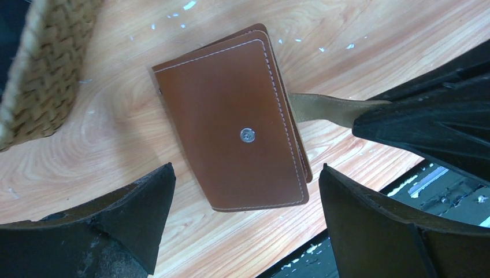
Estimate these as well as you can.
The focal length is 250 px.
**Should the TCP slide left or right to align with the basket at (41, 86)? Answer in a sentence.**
Aligning the TCP with the basket requires a shift to the left.

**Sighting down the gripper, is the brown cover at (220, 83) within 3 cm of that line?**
no

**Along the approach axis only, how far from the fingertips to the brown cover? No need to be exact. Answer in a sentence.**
Moving straight along its axis, the tool tip reaches the level of the brown cover after 3 cm.

